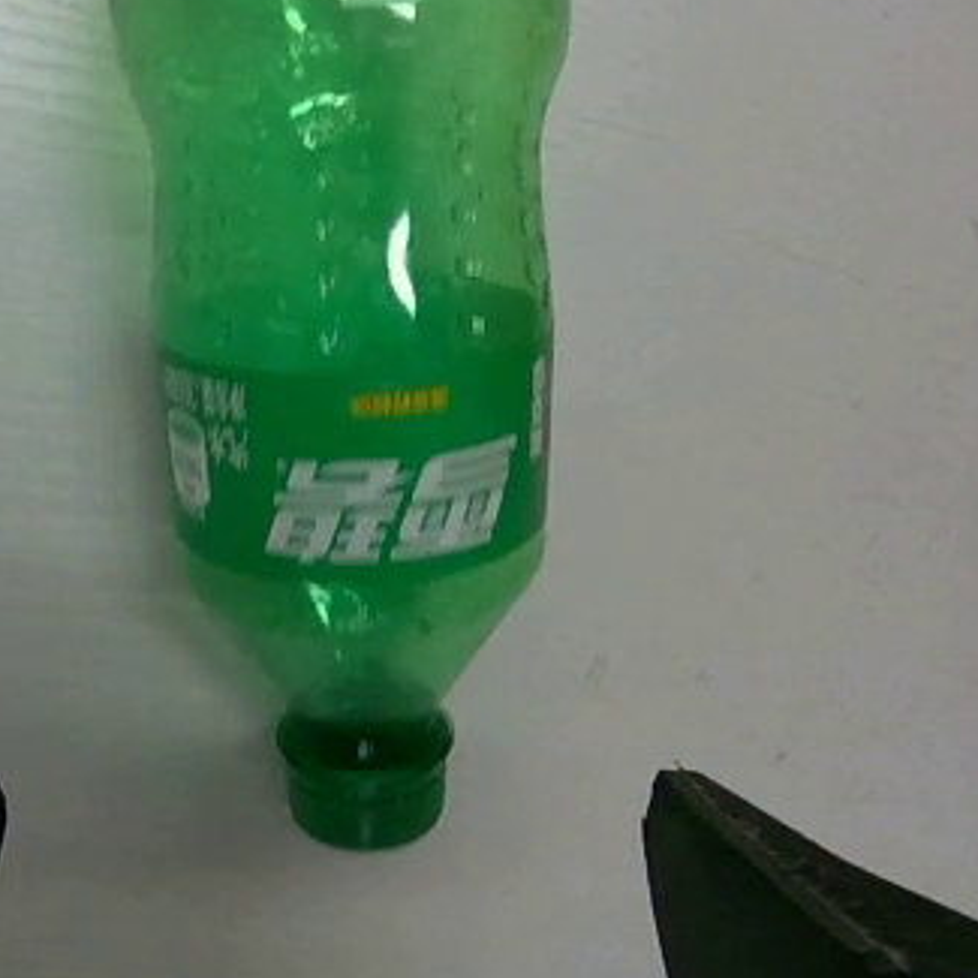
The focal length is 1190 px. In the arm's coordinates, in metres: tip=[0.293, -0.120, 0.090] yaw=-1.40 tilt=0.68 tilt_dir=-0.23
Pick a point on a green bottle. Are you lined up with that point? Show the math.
Green bottle: pixel (353, 380)
Going straight down, the gripper lands at: (206, 644)
Gap right in the picture ≈ 0.012 m
Gap up in the picture ≈ 0.050 m
Picture right, in the arm's axes = (cos(yaw), sin(yaw)) = (cos(-1.40), sin(-1.40)) = (0.170, -0.985)
Picture up, in the arm's axes = (-sin(yaw), cos(yaw)) = (0.985, 0.170)
Move = gap right × picture right + gap up × picture up = 0.012 × (0.170, -0.985) + 0.050 × (0.985, 0.170) = (0.051, -0.003) m
Target = tip + move = (0.293, -0.120) + (0.051, -0.003) = (0.344, -0.123) m
Distance to move = √(0.051² + (-0.003)²) = 0.051 m
Lined up (within 0.02 m)? 0.051 ≥ 0.02, so no
